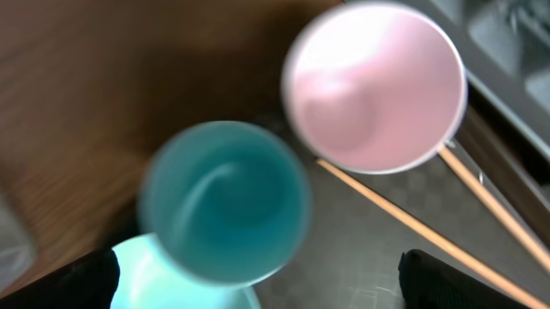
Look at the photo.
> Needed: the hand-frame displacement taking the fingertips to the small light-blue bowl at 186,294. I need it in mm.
54 to the left; 112 down; 80 forward
